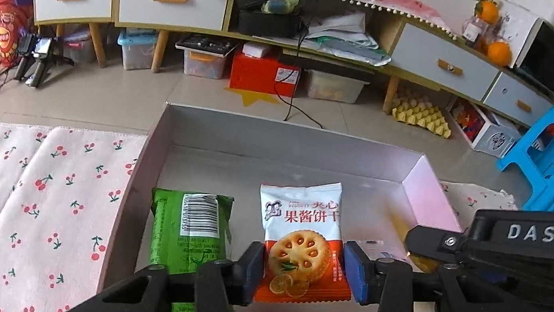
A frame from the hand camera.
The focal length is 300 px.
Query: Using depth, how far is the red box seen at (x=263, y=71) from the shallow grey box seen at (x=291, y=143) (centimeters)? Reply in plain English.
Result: From the red box seen at (x=263, y=71) to the shallow grey box seen at (x=291, y=143) it is 73.3cm.
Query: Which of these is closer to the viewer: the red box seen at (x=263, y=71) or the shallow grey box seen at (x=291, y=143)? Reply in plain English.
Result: Between the red box seen at (x=263, y=71) and the shallow grey box seen at (x=291, y=143), the one closer to the camera is the shallow grey box.
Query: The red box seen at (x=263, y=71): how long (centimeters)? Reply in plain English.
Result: Measured along its longest side, the red box seen at (x=263, y=71) is about 22.3cm.
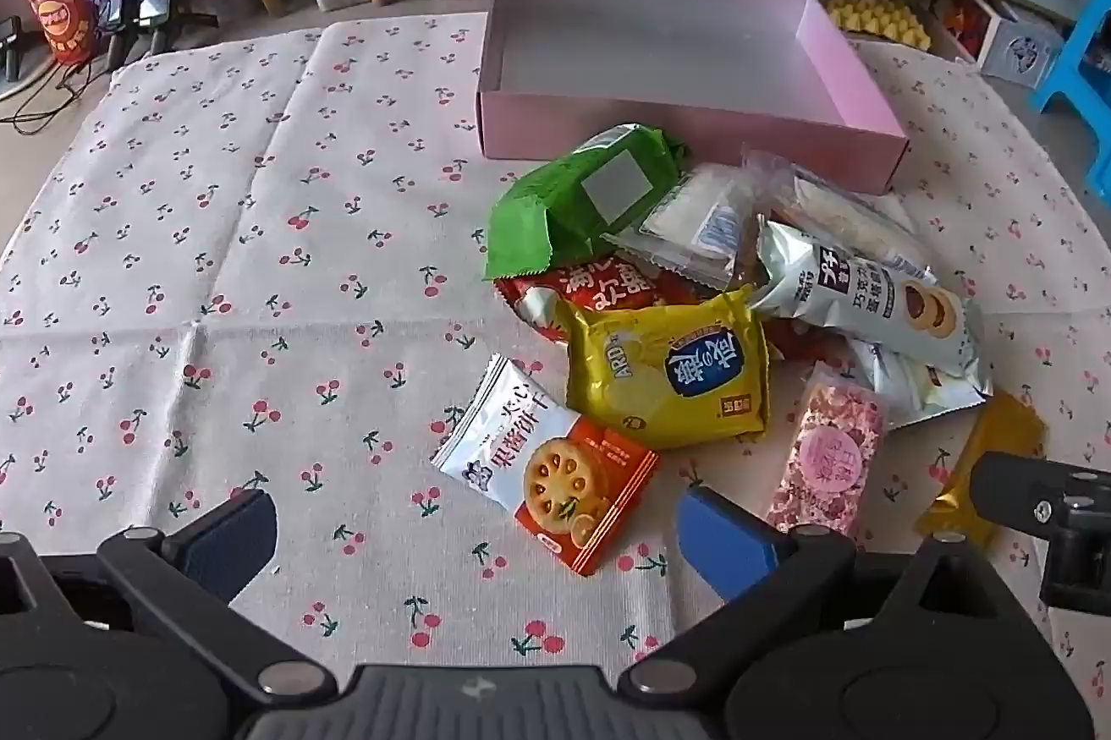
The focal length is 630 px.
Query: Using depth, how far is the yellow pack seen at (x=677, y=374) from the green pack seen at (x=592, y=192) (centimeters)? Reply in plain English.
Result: From the yellow pack seen at (x=677, y=374) to the green pack seen at (x=592, y=192) it is 8.3cm.
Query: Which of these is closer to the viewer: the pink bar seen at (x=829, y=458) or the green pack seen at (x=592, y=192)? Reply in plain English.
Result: Between the pink bar seen at (x=829, y=458) and the green pack seen at (x=592, y=192), the one closer to the camera is the pink bar.
